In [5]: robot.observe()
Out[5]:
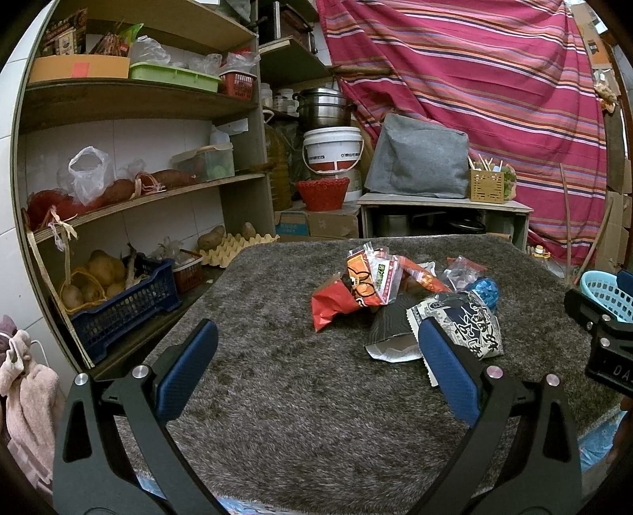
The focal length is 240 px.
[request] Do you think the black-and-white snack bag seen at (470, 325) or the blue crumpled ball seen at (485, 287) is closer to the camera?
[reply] Measured from the camera, the closer of the black-and-white snack bag seen at (470, 325) and the blue crumpled ball seen at (485, 287) is the black-and-white snack bag.
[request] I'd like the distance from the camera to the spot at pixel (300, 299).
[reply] The depth of the spot at pixel (300, 299) is 40.2cm.
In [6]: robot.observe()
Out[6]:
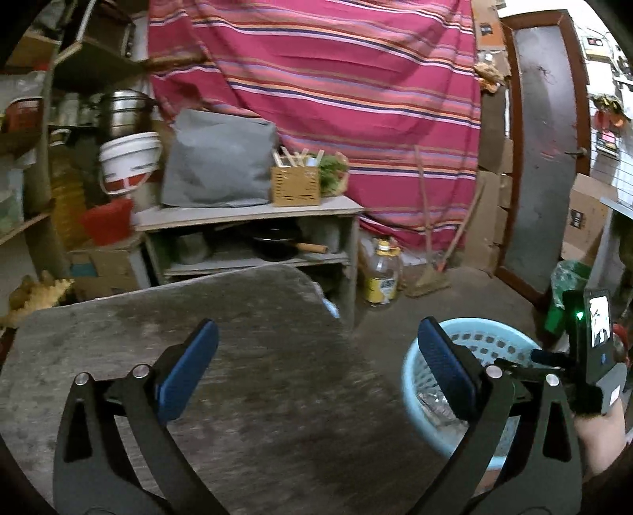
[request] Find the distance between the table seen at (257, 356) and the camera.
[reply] The estimated depth of the table seen at (257, 356) from the camera is 29.0cm.
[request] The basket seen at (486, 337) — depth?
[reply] Relative to the camera, the basket seen at (486, 337) sits at a depth of 31.4cm.
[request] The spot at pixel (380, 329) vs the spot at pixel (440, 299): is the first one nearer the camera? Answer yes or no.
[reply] yes
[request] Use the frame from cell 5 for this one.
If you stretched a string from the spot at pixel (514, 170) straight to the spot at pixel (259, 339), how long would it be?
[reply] The spot at pixel (514, 170) and the spot at pixel (259, 339) sit about 132.6cm from each other.
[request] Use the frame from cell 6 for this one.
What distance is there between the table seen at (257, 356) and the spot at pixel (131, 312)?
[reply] The Euclidean distance from the table seen at (257, 356) to the spot at pixel (131, 312) measures 26.8cm.
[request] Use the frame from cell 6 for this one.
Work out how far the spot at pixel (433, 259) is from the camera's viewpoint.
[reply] The estimated depth of the spot at pixel (433, 259) from the camera is 142.2cm.
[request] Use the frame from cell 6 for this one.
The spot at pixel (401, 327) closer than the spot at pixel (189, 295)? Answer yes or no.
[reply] no
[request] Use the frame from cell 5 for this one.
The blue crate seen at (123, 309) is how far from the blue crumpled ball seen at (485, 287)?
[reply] Between the blue crumpled ball seen at (485, 287) and the blue crate seen at (123, 309), the distance is 68.2cm.
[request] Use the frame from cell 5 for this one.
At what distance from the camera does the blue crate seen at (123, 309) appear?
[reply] The distance from the camera to the blue crate seen at (123, 309) is 41.2cm.
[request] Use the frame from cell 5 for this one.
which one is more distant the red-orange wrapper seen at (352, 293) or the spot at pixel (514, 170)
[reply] Of the red-orange wrapper seen at (352, 293) and the spot at pixel (514, 170), the one sitting further away is the spot at pixel (514, 170).
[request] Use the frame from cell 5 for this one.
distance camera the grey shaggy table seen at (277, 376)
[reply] The distance between the lens and the grey shaggy table seen at (277, 376) is 24.5cm.
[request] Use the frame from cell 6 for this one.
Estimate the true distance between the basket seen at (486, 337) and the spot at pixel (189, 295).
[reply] The actual distance between the basket seen at (486, 337) and the spot at pixel (189, 295) is close to 52.9cm.
